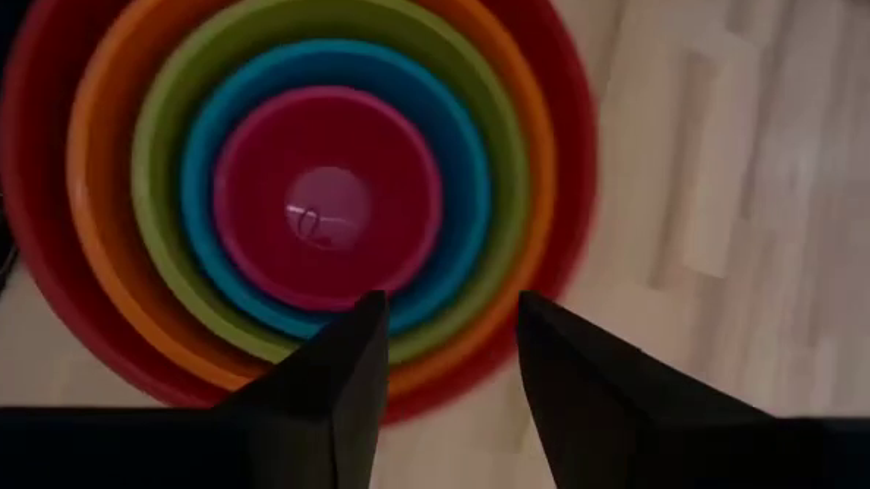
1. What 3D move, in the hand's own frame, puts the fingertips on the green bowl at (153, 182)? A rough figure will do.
Left: 12 centimetres, up: 0 centimetres and forward: 11 centimetres
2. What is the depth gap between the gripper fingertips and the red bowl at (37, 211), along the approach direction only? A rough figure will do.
8 centimetres
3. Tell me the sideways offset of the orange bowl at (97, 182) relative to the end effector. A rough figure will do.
Left: 14 centimetres
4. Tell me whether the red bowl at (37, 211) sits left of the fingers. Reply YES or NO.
YES
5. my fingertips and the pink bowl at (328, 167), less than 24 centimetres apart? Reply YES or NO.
YES
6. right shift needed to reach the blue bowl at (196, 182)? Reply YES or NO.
NO
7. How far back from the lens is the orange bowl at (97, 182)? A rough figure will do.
20 centimetres
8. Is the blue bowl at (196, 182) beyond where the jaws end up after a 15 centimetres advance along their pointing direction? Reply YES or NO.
NO
